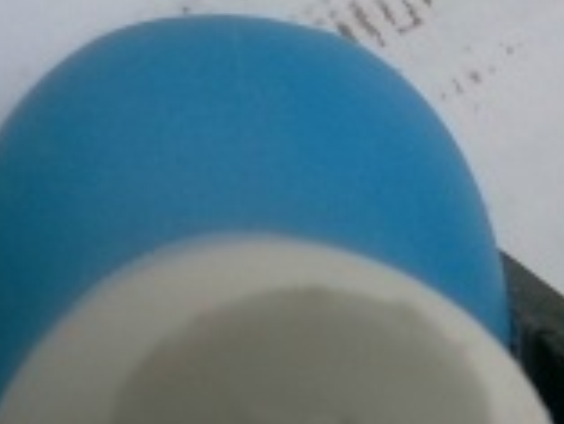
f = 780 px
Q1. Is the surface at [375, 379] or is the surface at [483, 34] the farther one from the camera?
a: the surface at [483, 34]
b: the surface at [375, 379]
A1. a

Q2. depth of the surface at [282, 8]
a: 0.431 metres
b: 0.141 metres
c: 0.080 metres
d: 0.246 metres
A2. a

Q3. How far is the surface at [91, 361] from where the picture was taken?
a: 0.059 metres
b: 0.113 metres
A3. a

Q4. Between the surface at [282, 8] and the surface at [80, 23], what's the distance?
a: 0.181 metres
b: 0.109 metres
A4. b

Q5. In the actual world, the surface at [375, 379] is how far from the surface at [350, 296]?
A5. 0.006 metres

